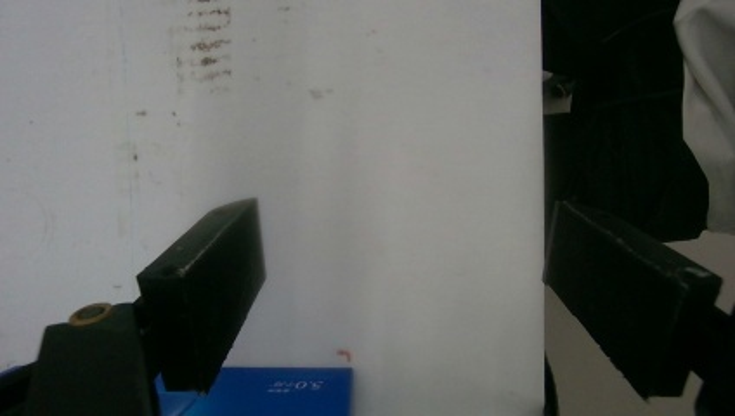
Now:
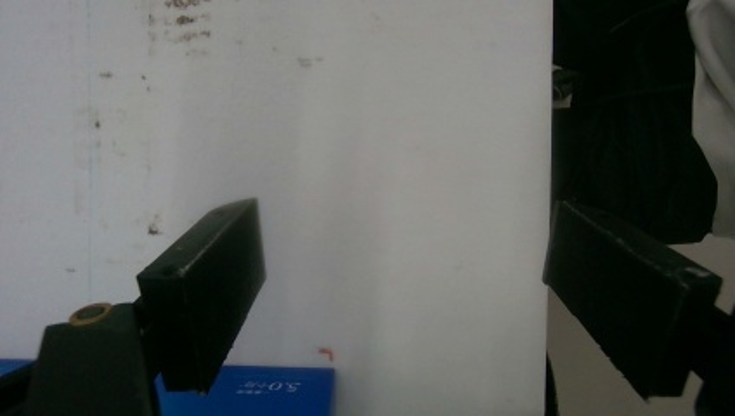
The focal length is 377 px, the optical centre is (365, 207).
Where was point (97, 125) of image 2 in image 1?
[135, 158]
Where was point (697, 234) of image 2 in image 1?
[693, 232]
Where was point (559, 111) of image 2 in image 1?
[556, 118]
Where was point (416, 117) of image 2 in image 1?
[418, 138]
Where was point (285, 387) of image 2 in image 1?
[309, 385]
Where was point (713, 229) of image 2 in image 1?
[708, 226]
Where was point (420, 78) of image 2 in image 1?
[420, 104]
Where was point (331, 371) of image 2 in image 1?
[350, 371]
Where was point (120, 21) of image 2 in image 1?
[152, 65]
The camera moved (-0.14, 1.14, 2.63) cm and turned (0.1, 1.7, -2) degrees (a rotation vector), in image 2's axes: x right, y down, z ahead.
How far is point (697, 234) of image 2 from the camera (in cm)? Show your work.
Match in image 1: (693, 232)
Lens distortion: small
Corrected for the turn = (693, 232) rotated by (-0.1, -1.7, 2) degrees = (673, 243)
Disparity in x = 673 - 697 = -24 px
Pixels from centre = 673 - 365 = 308 px
Depth = (focal length * move right - pixels from centre * move ahead) / disparity = (377 * (-0.14) - 308 * 2.63) / (-24) = (-52.78 - 810.04) / (-24) = -862.82 / (-24) = 36.0 cm
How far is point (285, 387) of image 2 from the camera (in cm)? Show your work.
Match in image 1: (309, 385)
Lens distortion: small
Corrected for the turn = (309, 385) rotated by (-0.1, -1.7, 2) degrees = (291, 384)
Disparity in x = 291 - 285 = 6 px, too small to triangulate
Depth: about 21.4 cm
